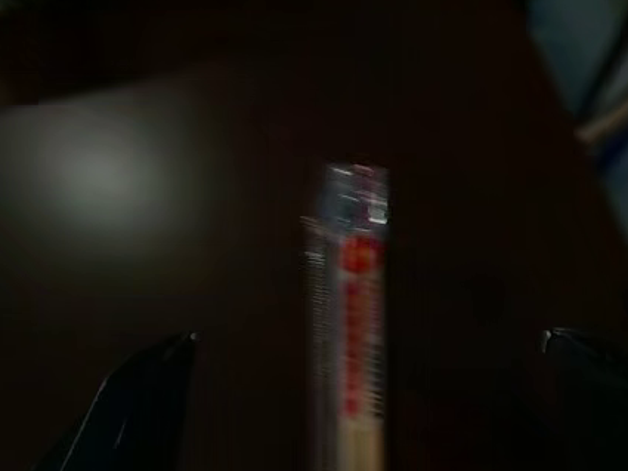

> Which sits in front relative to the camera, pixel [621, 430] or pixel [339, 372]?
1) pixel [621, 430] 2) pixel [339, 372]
1
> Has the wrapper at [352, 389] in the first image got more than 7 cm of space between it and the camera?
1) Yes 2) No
1
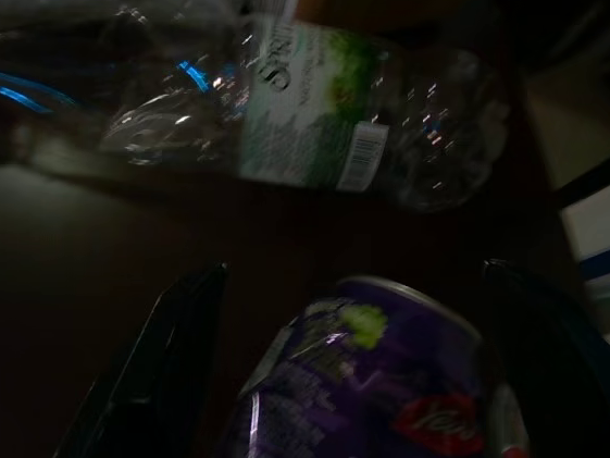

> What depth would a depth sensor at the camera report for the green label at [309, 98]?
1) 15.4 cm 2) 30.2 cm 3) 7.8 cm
1
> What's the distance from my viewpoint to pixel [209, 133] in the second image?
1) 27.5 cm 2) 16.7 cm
2
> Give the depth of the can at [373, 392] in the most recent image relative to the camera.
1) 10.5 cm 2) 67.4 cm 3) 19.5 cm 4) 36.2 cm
1
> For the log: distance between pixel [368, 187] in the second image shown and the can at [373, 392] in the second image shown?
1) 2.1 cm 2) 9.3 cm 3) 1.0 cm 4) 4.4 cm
2
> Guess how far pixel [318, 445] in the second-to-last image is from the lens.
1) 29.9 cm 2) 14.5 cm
2
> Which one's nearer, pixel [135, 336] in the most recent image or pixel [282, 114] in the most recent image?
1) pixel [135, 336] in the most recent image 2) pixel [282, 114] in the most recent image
1
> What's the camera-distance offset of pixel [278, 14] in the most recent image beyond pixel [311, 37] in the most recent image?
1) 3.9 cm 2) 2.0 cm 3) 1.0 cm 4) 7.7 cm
1
